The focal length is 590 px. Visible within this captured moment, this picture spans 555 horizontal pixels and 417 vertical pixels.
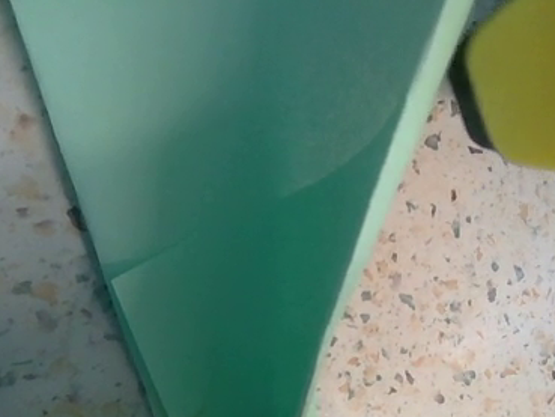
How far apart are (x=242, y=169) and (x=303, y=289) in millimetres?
22

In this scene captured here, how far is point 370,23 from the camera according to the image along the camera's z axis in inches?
3.99

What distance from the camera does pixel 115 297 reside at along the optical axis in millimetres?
85

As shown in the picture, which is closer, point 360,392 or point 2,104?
point 2,104

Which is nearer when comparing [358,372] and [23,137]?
[23,137]

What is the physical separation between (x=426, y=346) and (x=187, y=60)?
0.227 ft

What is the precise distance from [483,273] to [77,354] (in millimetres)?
83

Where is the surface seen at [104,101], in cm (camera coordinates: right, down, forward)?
(-2.5, -1.6, 8.7)

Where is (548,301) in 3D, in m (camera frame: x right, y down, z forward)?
(0.062, 0.021, 0.132)

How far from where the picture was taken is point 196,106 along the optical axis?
93mm

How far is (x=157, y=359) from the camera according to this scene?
0.283 feet

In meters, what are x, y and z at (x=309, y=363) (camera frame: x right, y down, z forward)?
(0.005, 0.026, 0.095)

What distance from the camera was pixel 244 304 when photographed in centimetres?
9.2

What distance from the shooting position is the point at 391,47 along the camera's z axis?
10.2 centimetres

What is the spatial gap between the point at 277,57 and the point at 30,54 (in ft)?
0.12

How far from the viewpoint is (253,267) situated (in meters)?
0.09

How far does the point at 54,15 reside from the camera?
0.09 metres

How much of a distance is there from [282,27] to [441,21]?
0.092 feet

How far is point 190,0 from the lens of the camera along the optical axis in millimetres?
95

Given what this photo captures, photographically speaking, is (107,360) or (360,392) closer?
(107,360)
